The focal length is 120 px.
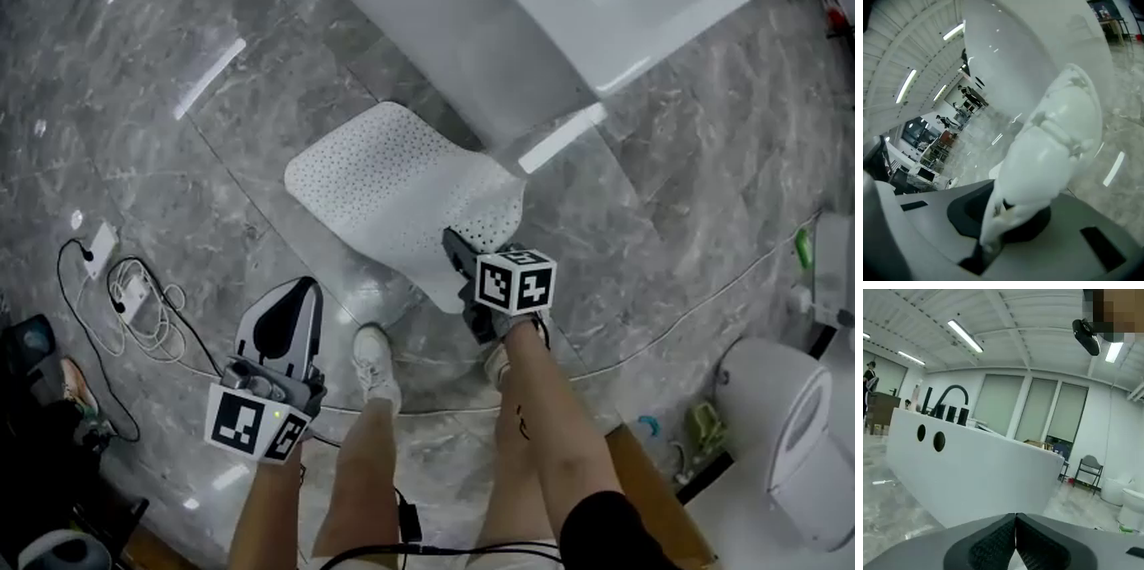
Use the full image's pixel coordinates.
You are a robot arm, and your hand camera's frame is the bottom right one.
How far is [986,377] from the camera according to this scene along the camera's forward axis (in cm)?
452.7

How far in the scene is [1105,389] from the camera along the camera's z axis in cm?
274.8

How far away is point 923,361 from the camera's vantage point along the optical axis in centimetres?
468.0

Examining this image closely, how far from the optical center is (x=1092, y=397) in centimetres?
285.1

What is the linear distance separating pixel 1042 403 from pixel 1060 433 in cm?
101.1

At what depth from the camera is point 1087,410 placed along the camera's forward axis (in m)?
2.857

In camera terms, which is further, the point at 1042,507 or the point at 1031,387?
the point at 1031,387

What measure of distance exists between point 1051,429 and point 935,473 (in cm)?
319.0

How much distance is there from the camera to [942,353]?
4301mm

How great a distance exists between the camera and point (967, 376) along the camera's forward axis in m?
4.801

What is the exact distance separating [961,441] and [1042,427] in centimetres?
314.0

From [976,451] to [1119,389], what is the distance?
4.023m

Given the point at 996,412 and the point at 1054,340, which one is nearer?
the point at 1054,340

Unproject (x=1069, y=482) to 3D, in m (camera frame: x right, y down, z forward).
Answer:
(1.537, 1.214, 2.474)

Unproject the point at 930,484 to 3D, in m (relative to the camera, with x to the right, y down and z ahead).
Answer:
(-0.418, 0.297, 0.611)

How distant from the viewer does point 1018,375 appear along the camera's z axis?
3.928m

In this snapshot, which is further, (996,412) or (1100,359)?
(996,412)

